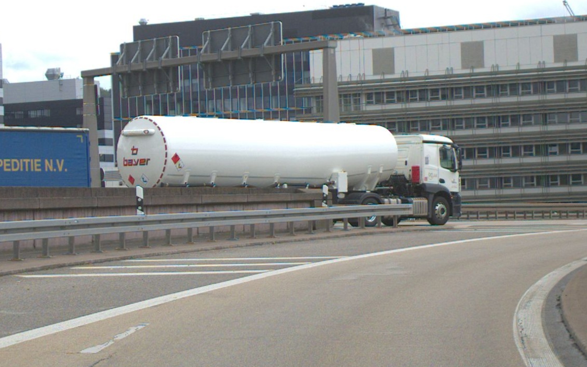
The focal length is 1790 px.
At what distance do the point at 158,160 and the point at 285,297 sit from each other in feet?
94.9

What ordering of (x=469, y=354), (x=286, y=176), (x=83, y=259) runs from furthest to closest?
(x=286, y=176) → (x=83, y=259) → (x=469, y=354)

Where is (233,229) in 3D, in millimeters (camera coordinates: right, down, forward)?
(-1417, 1087, 42543)

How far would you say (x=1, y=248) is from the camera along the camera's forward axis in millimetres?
27927

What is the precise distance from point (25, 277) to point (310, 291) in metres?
4.40

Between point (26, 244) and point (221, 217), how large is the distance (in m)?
7.15

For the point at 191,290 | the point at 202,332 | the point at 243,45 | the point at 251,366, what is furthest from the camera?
the point at 243,45

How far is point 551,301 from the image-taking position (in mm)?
23040

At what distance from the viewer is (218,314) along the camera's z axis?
782 inches

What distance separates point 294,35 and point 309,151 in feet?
59.9

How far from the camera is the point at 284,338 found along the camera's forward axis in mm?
17002

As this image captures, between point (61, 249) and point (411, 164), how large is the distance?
30.6 m

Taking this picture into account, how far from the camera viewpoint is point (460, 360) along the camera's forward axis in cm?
1537

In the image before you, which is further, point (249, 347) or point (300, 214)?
point (300, 214)

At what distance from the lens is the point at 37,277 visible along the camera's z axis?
25760mm

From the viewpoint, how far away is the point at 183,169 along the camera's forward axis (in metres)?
52.0

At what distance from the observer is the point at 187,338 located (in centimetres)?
1692

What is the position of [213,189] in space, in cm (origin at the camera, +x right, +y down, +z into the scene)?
(-207, 16, 4636)

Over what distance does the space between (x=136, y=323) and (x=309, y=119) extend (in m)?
38.8

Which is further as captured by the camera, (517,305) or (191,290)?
(191,290)

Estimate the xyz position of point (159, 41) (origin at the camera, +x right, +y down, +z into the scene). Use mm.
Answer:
(-5928, -6217, 79135)

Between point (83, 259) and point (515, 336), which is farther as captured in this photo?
point (83, 259)

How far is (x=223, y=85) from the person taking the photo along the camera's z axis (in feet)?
249
